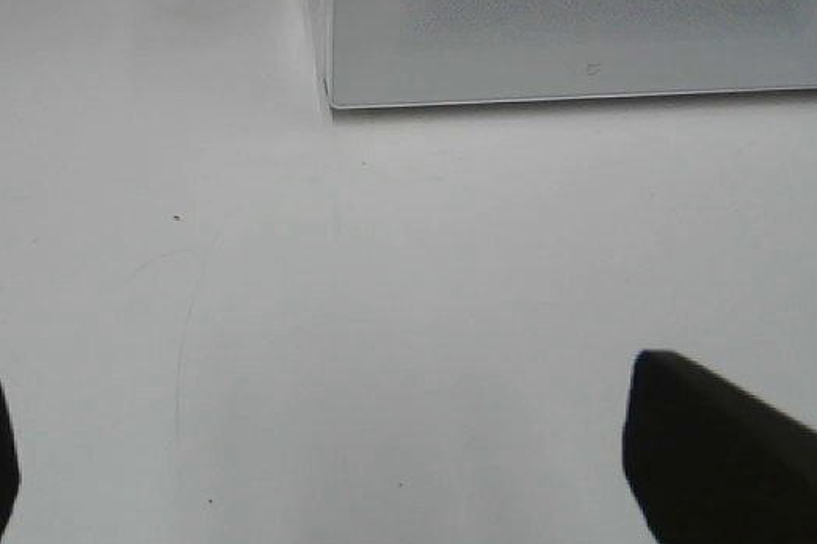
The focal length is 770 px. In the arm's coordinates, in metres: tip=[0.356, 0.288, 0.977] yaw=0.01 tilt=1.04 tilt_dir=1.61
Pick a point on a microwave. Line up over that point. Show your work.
Microwave: at (560, 8)
Going straight down, the gripper lands: below the picture
Error right in the picture ≈ 0.147 m
Error up in the picture ≈ 0.367 m
Picture right, in the arm's axes = (cos(yaw), sin(yaw)) = (cos(0.01), sin(0.01)) = (1.000, 0.010)
Picture up, in the arm's axes = (-sin(yaw), cos(yaw)) = (-0.010, 1.000)
Move = error right * picture right + error up * picture up = 0.147 * (1.000, 0.010) + 0.367 * (-0.010, 1.000) = (0.143, 0.368) m
New position = tip + move = (0.356, 0.288) + (0.143, 0.368) = (0.499, 0.656) m
Distance to move = sqrt(0.143^2 + 0.368^2) = 0.395 m
Lined up before the move (within 0.02 m)? 0.395 >= 0.02, so no
